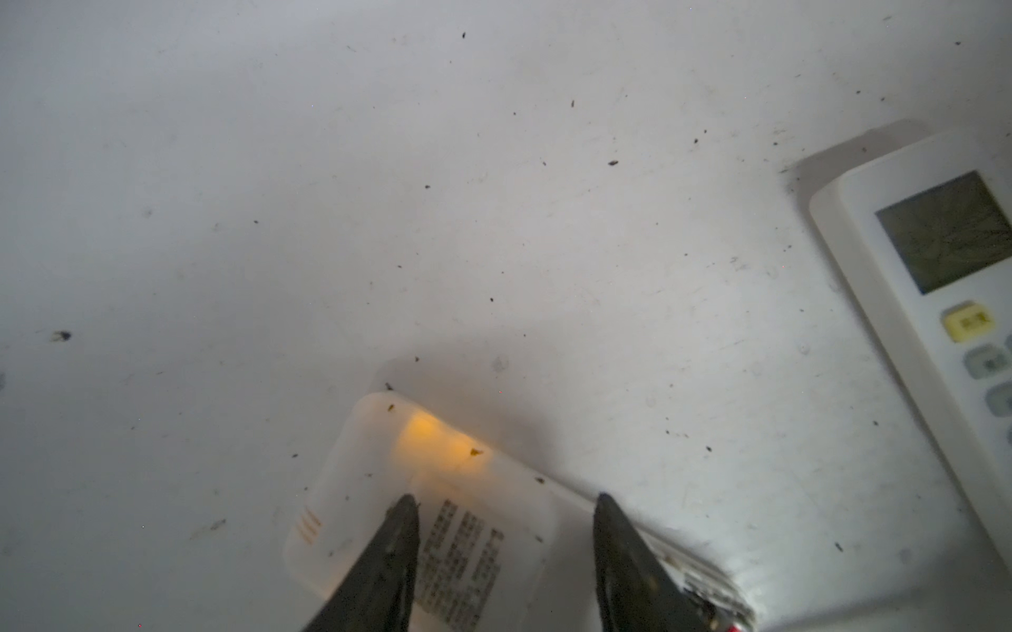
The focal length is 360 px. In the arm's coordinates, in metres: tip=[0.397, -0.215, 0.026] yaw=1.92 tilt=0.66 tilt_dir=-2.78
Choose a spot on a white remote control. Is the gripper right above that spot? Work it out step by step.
White remote control: at (912, 216)
Where the gripper would land: (500, 508)
Gap right in the picture ≈ 0.129 m
Gap up in the picture ≈ 0.079 m
Picture right, in the arm's axes = (cos(yaw), sin(yaw)) = (cos(1.92), sin(1.92)) = (-0.342, 0.940)
Picture up, in the arm's axes = (-sin(yaw), cos(yaw)) = (-0.940, -0.342)
Move = gap right · picture right + gap up · picture up = 0.129 · (-0.342, 0.940) + 0.079 · (-0.940, -0.342) = (-0.118, 0.094) m
Target = tip + move = (0.397, -0.215) + (-0.118, 0.094) = (0.279, -0.121) m
Distance to move = √((-0.118)² + 0.094²) = 0.151 m
Lined up (within 0.02 m)? 0.151 ≥ 0.02, so no
